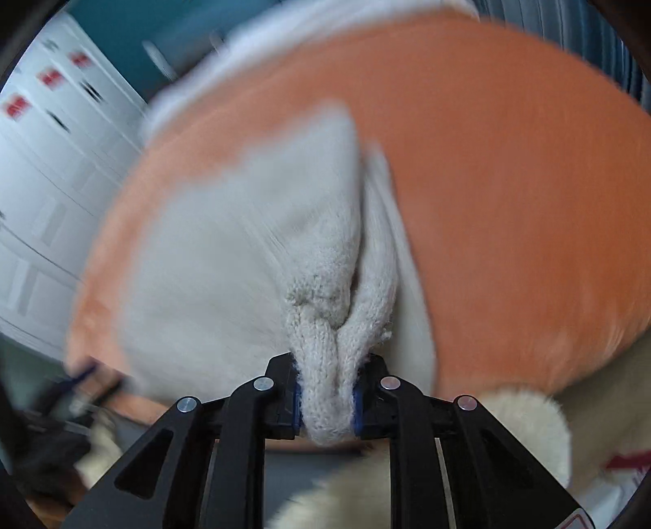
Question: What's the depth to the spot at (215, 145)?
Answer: 42.1 centimetres

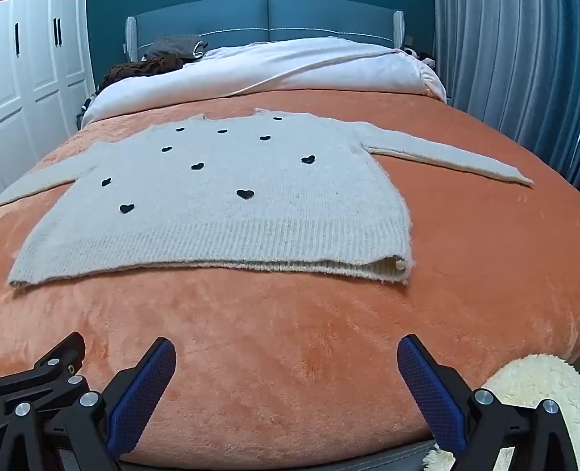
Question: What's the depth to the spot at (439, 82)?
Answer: 115.2 centimetres

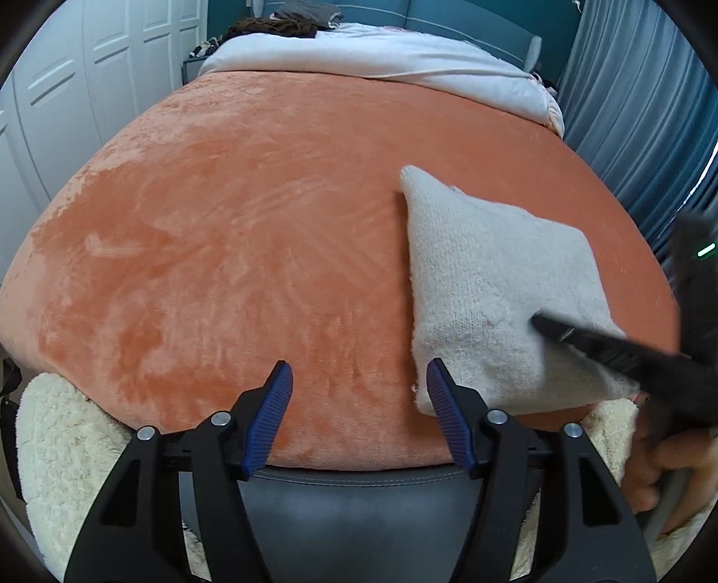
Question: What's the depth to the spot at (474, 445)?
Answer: 6.6 centimetres

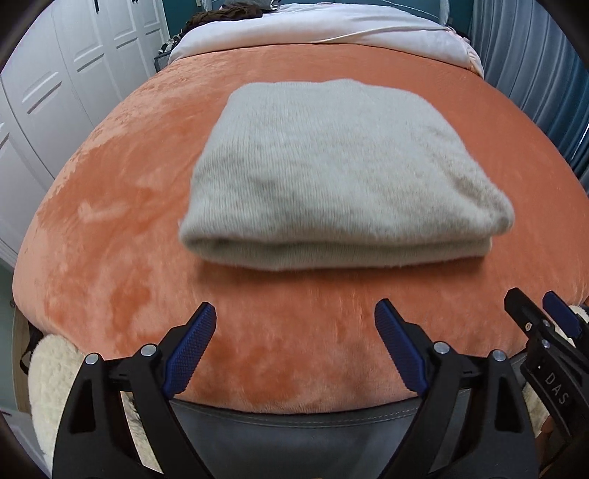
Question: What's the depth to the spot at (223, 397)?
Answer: 11.0 centimetres

